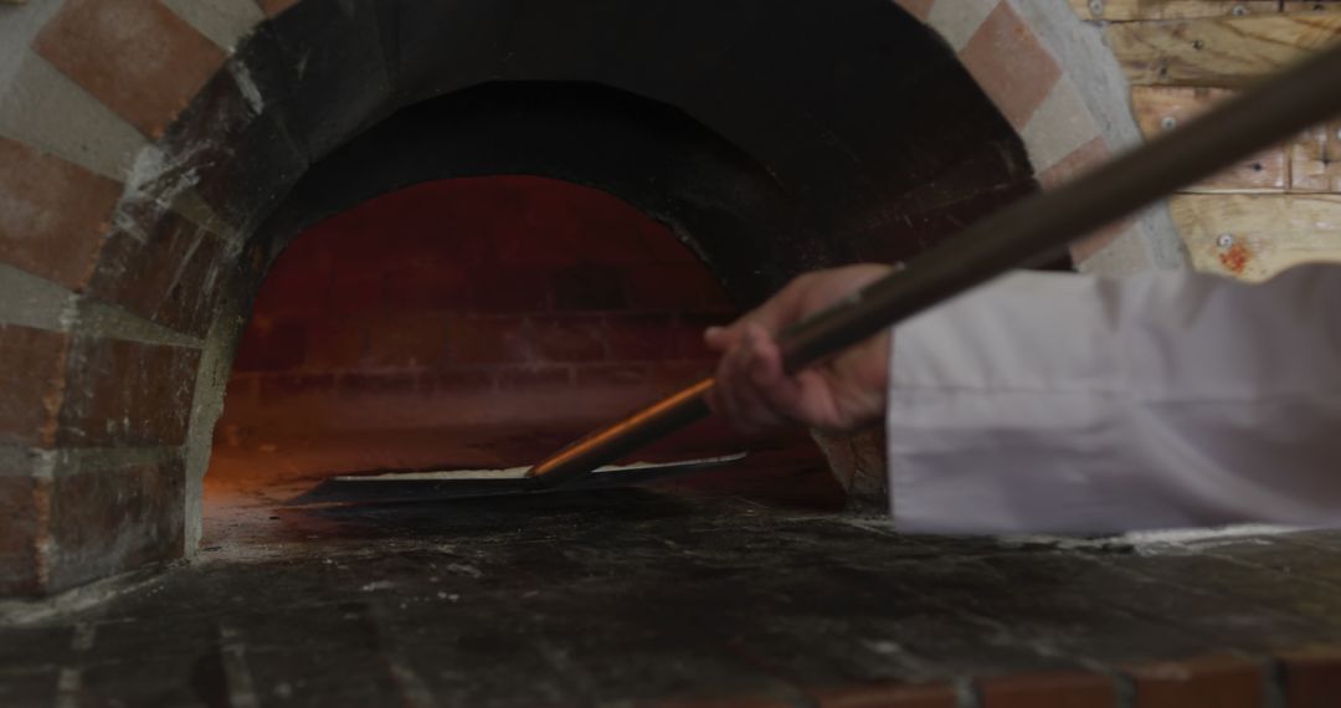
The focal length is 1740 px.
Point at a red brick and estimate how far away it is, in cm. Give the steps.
Location: (127, 393)
Edge pixels: (61, 408), (195, 383)
Size in pixels = sqrt((195 - 61)**2 + (408 - 383)**2) = 136 px
Actual size ~ 13.0 cm
Distance from the camera = focal length * actual size / size in pixels = 1740 * 13.0 / 136 = 166.3 cm
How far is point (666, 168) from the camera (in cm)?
235.5
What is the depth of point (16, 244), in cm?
154.3
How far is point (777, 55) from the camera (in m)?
1.943
